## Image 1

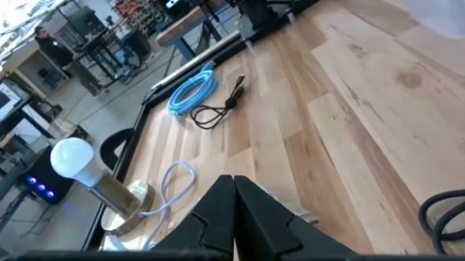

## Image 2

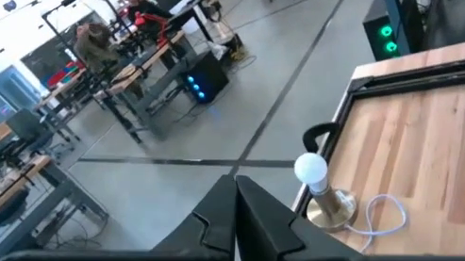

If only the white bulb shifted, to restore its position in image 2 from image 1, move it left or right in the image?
Right
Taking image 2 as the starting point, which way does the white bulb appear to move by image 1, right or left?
Left
